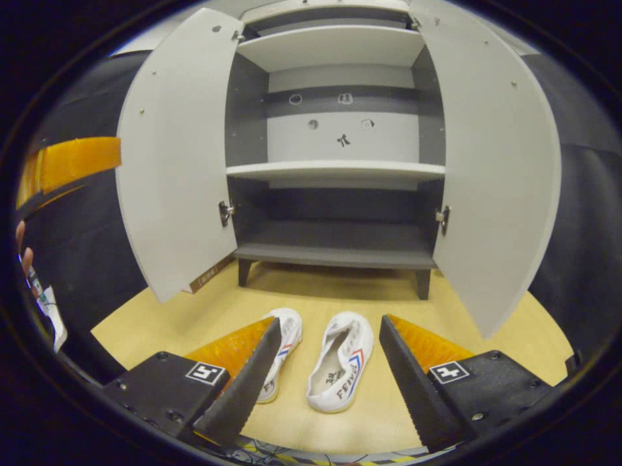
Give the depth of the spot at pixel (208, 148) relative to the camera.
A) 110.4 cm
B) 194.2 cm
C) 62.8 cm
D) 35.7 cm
D)
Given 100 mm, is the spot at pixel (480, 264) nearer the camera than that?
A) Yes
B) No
B)
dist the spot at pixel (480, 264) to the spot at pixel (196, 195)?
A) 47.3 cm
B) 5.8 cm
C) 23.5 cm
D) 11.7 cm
A)
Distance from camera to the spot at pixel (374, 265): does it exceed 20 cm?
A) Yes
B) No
A)
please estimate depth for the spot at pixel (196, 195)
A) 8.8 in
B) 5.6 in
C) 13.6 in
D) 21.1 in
C)
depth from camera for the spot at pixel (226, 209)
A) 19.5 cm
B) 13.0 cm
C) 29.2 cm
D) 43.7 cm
D)
